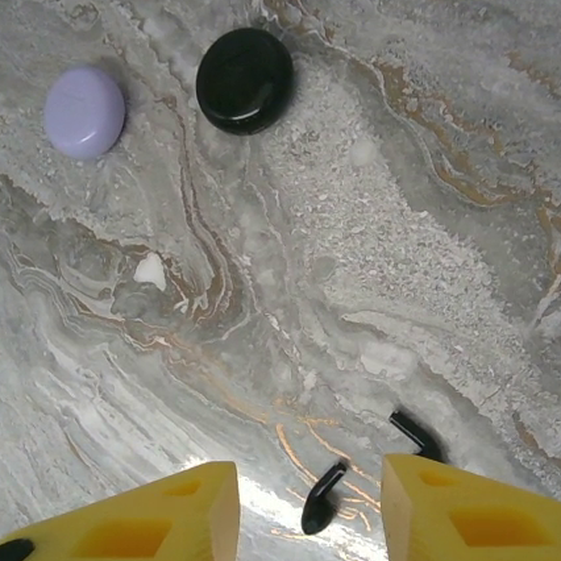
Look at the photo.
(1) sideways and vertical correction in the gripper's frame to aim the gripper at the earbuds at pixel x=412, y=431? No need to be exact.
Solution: The in-plane displacement from the gripper axis to the earbuds at pixel x=412, y=431 amounts to 4cm right and 7cm down.
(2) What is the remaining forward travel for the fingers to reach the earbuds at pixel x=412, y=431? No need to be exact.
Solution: Along the gripper's pointing direction, the earbuds at pixel x=412, y=431 lie ahead of the fingertips by 10cm.
